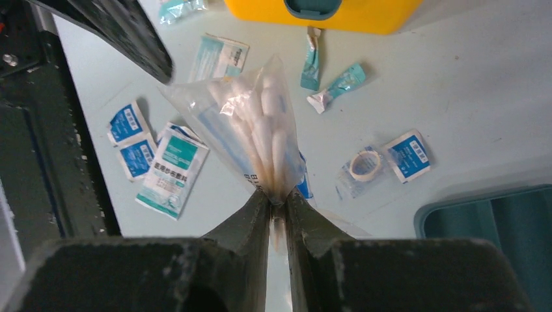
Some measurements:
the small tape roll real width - 39mm
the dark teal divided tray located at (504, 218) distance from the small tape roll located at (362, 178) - 162mm
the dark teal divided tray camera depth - 310mm
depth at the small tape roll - 327mm
